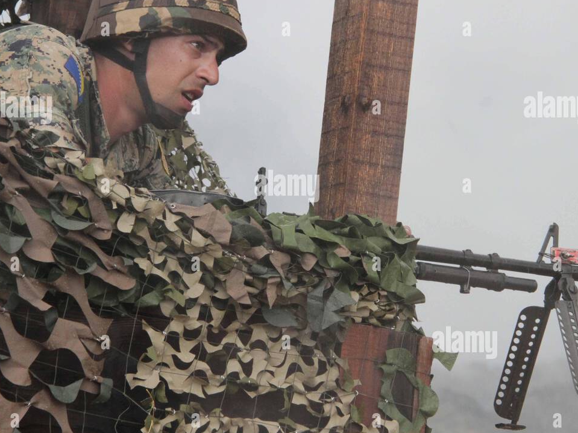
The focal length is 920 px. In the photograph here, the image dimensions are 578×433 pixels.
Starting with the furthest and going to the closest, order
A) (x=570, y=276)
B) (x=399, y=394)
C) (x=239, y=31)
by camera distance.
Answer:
1. (x=570, y=276)
2. (x=239, y=31)
3. (x=399, y=394)

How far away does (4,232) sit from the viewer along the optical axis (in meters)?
2.17

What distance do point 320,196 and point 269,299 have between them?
92 centimetres

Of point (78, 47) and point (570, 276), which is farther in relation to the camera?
point (570, 276)

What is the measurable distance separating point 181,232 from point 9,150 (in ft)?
1.62

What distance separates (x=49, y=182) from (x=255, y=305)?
649mm

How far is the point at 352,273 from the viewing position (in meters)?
2.65

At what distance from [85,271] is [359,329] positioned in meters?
0.82

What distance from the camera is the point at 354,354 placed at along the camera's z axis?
104 inches

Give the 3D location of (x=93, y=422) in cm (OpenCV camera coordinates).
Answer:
(-49, 52, 233)

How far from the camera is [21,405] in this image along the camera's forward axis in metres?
2.18

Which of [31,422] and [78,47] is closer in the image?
[31,422]

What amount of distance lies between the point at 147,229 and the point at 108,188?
0.15 meters

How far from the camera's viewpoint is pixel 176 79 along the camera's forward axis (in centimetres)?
315

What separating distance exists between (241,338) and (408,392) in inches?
21.1

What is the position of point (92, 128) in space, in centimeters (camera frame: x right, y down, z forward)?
(-69, -31, 323)

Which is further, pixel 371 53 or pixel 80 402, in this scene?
pixel 371 53

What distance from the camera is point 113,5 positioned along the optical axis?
3.16 meters

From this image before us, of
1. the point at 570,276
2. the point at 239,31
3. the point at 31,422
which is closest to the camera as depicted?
the point at 31,422

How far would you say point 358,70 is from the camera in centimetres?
326

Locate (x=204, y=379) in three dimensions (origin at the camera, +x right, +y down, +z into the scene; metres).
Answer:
(-0.22, 0.43, 2.44)

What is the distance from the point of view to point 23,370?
216cm

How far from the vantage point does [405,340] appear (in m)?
2.72
